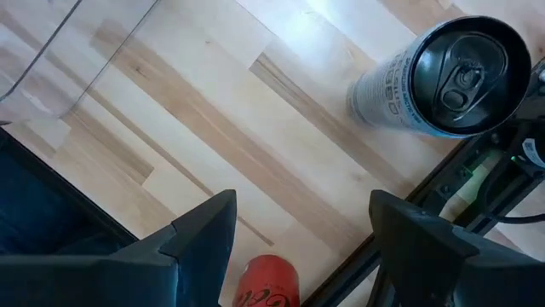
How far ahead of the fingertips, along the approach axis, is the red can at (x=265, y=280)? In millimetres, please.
Around 105 mm to go.

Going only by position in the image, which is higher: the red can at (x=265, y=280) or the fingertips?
In the image, the fingertips appear higher than the red can at (x=265, y=280).

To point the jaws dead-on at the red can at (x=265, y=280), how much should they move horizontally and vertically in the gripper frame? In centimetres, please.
You'd move 2.2 cm to the left and 14.6 cm down.

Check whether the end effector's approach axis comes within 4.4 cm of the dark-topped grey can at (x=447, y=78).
no

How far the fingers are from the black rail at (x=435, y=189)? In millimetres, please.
About 209 mm straight-line.

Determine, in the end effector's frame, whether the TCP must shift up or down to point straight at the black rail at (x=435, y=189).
You'd move down.

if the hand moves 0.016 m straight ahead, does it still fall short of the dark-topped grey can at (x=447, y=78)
yes

